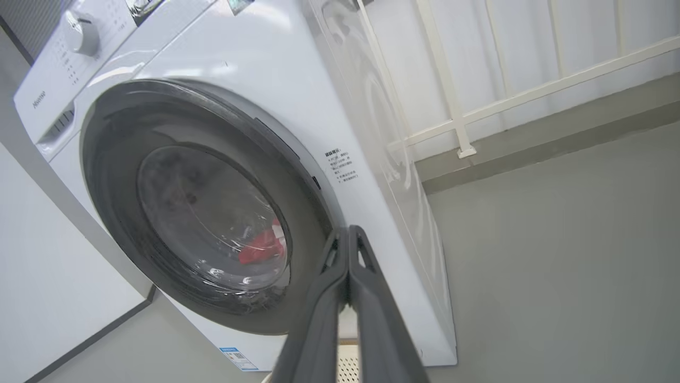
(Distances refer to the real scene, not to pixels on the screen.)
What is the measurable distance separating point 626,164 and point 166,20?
1.17 metres

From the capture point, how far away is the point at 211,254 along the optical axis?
0.58 m

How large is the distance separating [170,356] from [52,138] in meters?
0.92

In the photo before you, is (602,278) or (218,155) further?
(602,278)

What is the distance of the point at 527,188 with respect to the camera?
2.866ft

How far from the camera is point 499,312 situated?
1.853 ft

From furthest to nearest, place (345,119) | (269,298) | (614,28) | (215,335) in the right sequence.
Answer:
(614,28) > (215,335) > (269,298) > (345,119)

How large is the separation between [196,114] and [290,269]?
269 mm

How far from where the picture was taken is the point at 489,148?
3.605 feet

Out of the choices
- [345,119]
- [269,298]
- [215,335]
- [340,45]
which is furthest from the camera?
[215,335]

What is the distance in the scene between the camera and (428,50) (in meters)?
1.06

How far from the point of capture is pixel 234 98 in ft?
1.13

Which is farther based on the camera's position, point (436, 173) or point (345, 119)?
point (436, 173)

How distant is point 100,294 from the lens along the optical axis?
1.44m

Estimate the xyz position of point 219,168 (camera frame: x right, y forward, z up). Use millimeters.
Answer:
(-230, 498, 44)

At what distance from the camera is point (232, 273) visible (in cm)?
56.3

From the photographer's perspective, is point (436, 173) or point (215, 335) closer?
point (215, 335)

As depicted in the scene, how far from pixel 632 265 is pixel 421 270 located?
1.532 feet

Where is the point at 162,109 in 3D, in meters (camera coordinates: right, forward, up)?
(-0.231, 0.334, 0.107)

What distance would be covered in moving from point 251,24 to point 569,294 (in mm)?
743

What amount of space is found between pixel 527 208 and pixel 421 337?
22.62 inches

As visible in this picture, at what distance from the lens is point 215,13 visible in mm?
307

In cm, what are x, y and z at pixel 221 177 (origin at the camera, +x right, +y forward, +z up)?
(-23.4, 51.5, 2.7)
